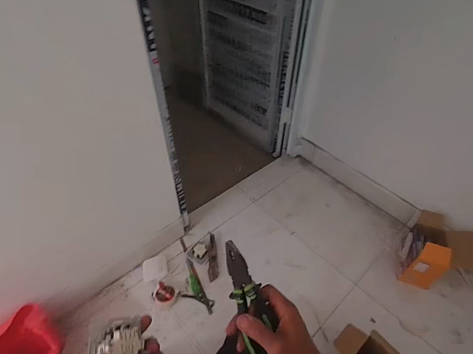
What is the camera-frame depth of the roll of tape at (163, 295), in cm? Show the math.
Edge pixels: (154, 290), (175, 300)
Physical size parallel to the image plane ≈ 7.3 cm
Apparent size = √((175 - 154)² + (300 - 290)²) = 23 px
Focal length ≈ 280 px
Depth = focal length × physical size / apparent size = 280 × 7.3 / 23 = 88.9 cm
